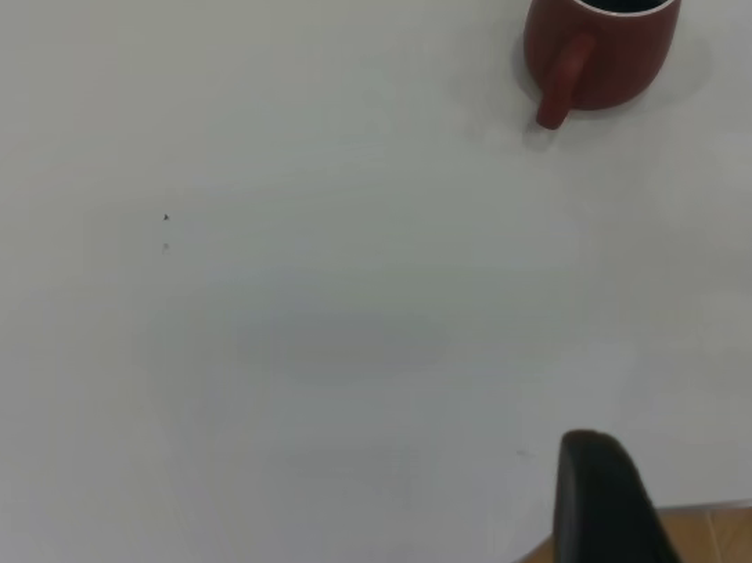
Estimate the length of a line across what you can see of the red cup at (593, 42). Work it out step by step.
True size ≈ 9.2 cm
Edges: (524, 42), (670, 42)
Size in pixels = 670 − 524 = 146 px
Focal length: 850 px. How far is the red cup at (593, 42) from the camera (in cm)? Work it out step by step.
Distance = focal length × true size ÷ size in pixels = 850 × 9.2 ÷ 146 = 53.6 cm
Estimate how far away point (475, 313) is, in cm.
52.4
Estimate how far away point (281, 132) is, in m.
0.582
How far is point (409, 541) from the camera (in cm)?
46.7
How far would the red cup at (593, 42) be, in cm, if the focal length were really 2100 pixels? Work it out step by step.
Distance = focal length × true size ÷ size in pixels = 2100 × 9.2 ÷ 146 = 132.3 cm
